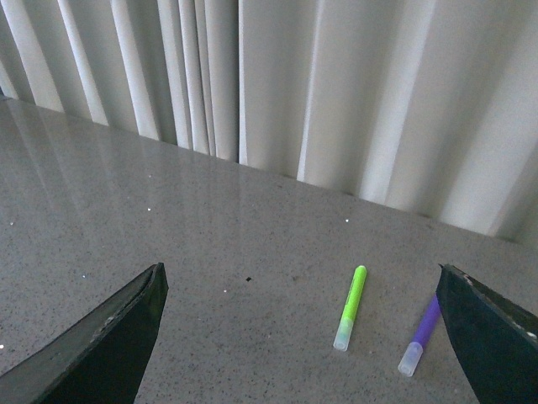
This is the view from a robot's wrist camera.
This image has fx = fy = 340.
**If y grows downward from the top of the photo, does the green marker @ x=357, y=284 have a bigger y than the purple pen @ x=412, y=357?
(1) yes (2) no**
(2) no

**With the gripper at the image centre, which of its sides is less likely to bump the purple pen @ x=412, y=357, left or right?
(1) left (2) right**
(1) left

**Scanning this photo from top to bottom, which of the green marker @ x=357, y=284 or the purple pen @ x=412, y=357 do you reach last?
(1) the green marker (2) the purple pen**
(2) the purple pen

